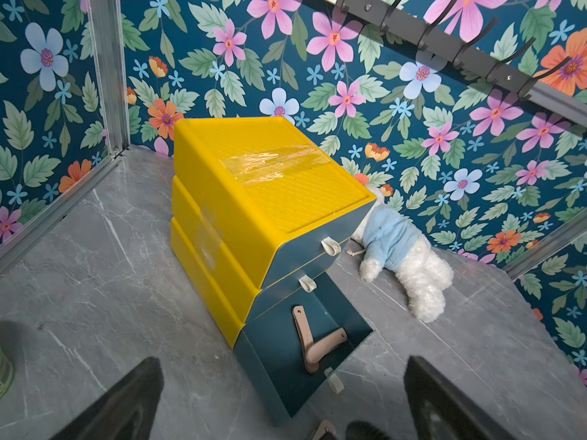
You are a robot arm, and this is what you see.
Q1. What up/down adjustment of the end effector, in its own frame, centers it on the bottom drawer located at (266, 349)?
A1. 9.5 in down.

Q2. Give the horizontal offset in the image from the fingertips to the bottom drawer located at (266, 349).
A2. 1.3 in left.

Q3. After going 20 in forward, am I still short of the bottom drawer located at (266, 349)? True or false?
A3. False.

